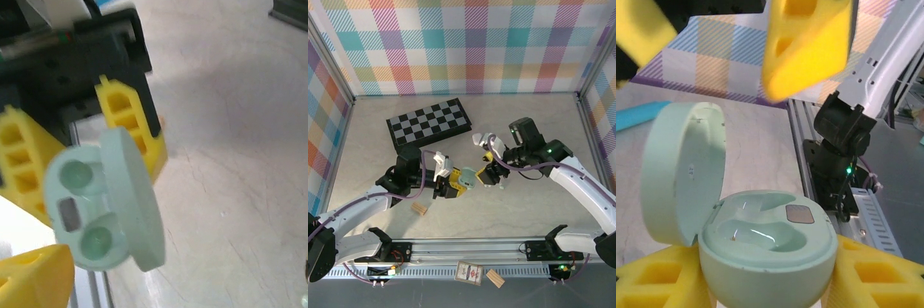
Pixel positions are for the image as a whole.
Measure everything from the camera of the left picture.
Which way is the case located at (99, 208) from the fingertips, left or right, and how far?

40 millimetres left

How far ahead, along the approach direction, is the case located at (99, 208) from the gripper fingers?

38 millimetres

